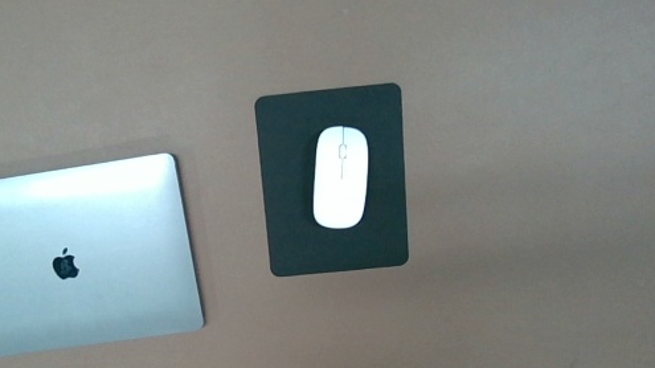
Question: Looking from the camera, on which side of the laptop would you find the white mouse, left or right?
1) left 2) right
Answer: 2)

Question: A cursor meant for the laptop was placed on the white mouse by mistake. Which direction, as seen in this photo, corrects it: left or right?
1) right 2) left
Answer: 2)

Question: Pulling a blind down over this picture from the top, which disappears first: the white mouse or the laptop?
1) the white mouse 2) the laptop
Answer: 1)

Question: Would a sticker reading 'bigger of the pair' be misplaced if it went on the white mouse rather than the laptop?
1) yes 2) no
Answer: 1)

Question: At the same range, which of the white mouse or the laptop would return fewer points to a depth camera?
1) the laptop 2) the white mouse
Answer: 2)

